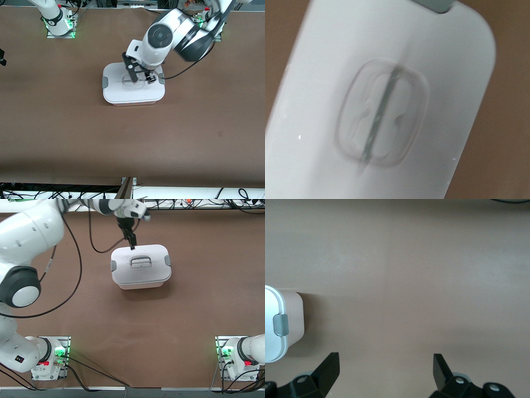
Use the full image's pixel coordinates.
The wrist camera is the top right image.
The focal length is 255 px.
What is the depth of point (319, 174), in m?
0.30
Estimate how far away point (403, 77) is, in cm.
30.8
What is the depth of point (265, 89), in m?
0.42
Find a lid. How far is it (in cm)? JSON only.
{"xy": [316, 128], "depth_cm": 29.3}
